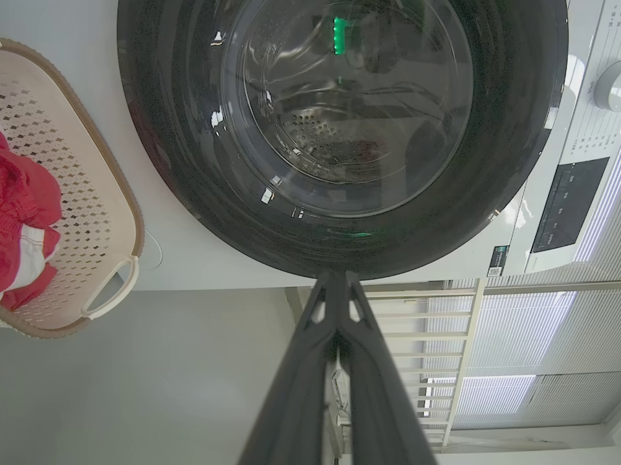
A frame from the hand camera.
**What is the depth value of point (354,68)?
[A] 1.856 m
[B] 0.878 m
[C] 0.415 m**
C

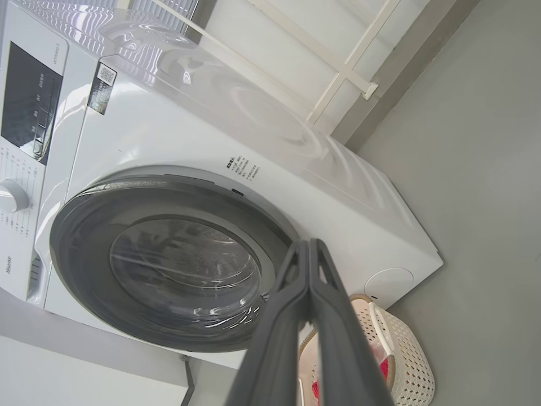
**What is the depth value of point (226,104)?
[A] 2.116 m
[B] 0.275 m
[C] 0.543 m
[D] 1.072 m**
C

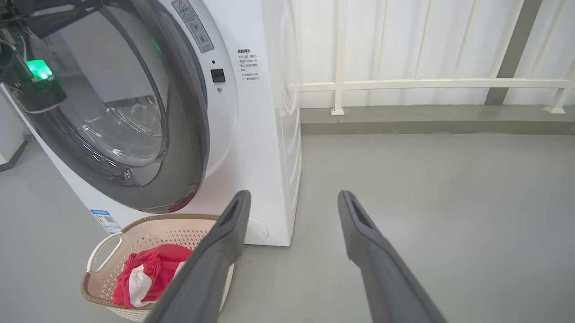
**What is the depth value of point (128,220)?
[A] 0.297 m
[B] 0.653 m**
B

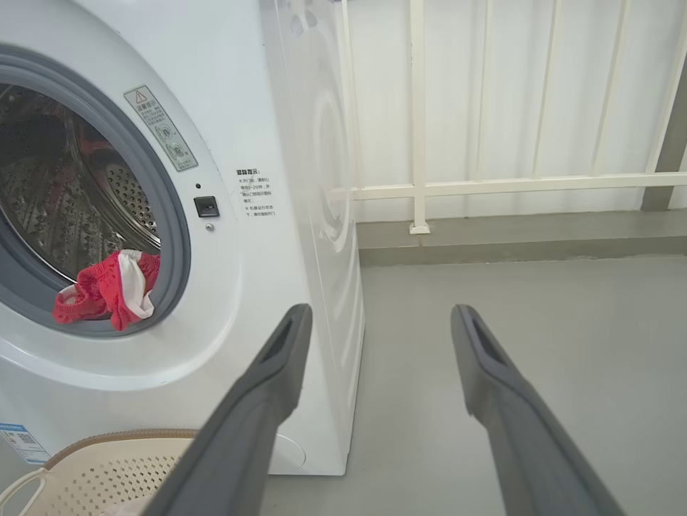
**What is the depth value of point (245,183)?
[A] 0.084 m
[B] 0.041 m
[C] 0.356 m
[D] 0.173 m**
C

